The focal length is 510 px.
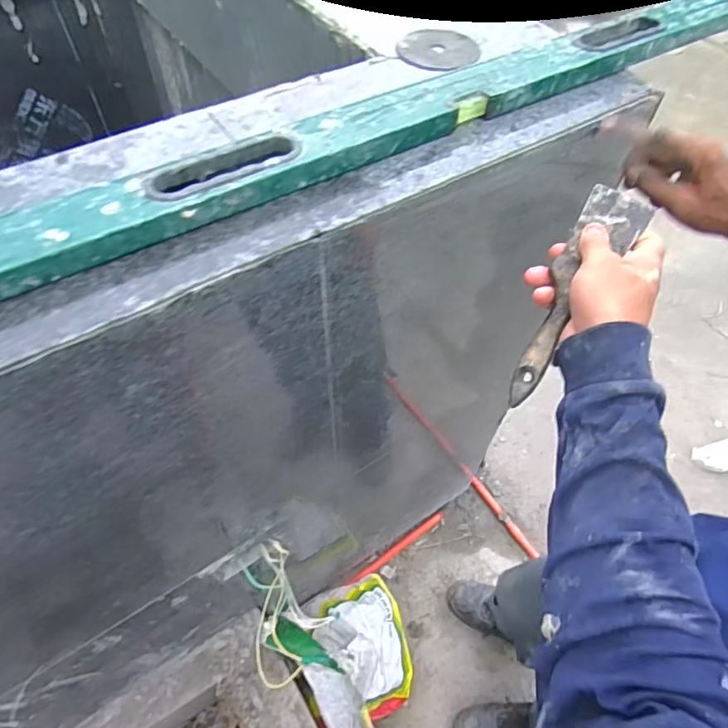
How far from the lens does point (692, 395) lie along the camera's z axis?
1718 millimetres

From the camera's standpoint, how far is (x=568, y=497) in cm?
34.9

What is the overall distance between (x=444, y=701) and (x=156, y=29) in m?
1.712

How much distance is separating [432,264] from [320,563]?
0.988 m

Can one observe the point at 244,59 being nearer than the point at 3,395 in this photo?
No

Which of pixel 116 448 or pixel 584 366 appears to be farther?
pixel 116 448

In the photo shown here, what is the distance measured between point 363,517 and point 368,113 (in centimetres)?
119.8

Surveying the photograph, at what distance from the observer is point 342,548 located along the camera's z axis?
1288 millimetres

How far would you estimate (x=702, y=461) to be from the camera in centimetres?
152.9

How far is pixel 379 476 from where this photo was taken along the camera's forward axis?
1.462 m

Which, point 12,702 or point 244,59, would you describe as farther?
point 244,59

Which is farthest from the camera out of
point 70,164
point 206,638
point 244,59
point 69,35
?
point 69,35

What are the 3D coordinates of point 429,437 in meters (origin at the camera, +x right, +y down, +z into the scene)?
(0.192, 0.213, 1.485)

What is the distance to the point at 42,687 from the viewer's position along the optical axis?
67.9cm

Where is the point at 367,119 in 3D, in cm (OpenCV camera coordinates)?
(0.3, -20.7, 43.3)

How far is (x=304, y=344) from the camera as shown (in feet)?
1.555

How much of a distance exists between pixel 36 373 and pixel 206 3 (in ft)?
2.639

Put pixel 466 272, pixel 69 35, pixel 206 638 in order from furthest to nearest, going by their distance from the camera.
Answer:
pixel 466 272
pixel 69 35
pixel 206 638

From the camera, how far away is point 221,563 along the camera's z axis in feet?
2.391

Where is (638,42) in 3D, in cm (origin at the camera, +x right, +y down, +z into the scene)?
(28.0, -32.9, 52.3)

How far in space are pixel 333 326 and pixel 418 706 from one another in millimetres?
1101

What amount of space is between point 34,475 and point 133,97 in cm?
137.8

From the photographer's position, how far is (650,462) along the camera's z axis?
32.2 centimetres
